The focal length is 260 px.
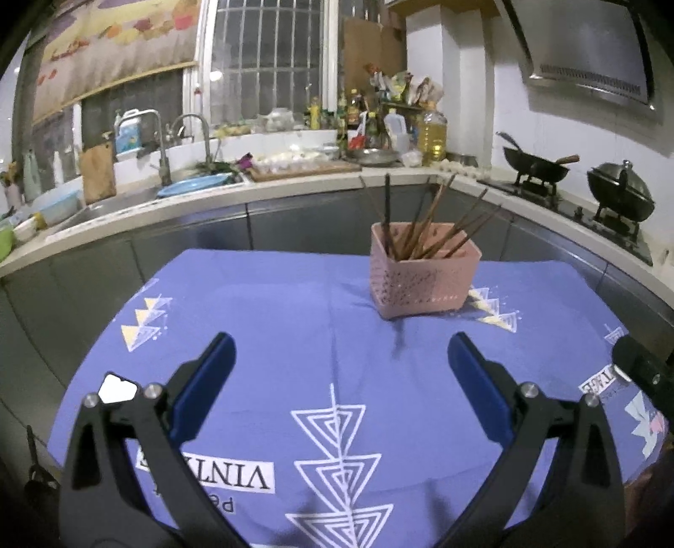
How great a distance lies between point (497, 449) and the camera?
0.646 ft

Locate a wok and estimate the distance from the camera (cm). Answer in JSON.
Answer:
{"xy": [536, 167], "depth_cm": 69.7}

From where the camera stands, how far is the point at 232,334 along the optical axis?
345 mm

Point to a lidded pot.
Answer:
[620,199]

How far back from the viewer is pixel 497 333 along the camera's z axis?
352mm

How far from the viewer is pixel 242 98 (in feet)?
3.671

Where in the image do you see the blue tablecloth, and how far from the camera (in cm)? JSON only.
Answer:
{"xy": [295, 338], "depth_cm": 35.0}

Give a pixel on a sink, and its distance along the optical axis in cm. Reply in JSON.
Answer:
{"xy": [127, 199], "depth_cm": 74.5}

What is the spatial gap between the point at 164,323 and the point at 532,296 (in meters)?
0.696

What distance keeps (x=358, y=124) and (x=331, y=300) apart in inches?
46.46

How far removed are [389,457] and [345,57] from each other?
1640mm

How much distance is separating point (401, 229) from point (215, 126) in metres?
1.157

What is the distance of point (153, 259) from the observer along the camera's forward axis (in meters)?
0.631

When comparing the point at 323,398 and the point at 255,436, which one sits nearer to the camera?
the point at 255,436

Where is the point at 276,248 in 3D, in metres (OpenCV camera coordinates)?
(-0.207, -0.057, 0.813)

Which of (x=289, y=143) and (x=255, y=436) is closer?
(x=255, y=436)

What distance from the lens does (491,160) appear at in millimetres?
1201

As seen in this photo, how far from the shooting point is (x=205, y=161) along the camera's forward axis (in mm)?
920

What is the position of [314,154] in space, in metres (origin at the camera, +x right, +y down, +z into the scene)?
(-0.098, -0.406, 0.878)

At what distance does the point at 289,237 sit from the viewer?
0.817m

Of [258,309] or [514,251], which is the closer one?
[258,309]

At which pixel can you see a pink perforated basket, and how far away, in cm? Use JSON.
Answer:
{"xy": [424, 277], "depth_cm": 35.7}
